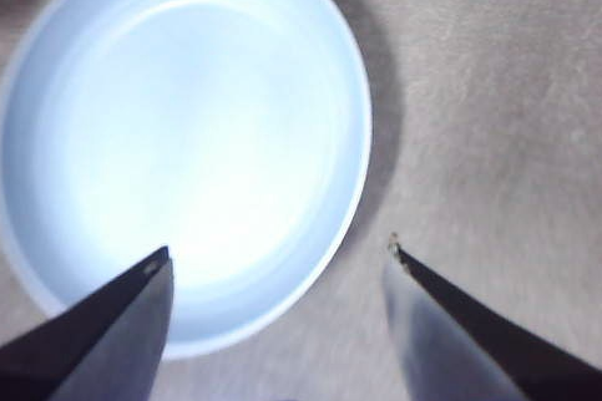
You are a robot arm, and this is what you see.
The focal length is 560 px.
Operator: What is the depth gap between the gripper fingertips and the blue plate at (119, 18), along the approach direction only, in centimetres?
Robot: 21.9 centimetres
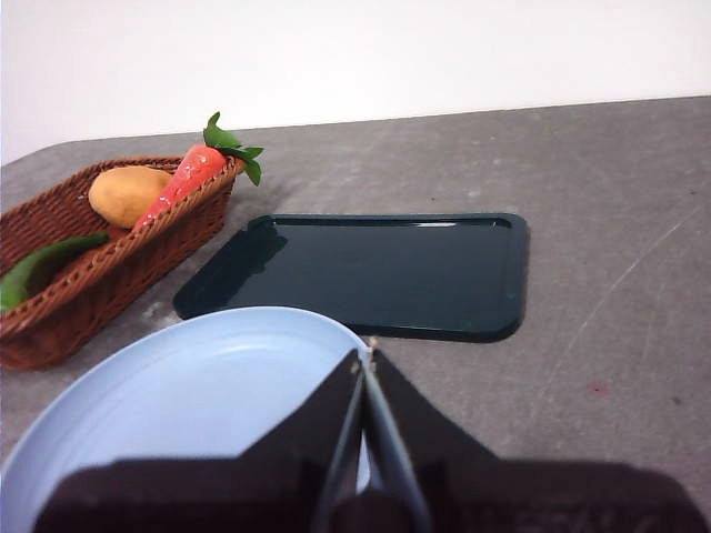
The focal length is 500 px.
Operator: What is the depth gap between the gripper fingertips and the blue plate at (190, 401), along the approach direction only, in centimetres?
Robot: 14.6 centimetres
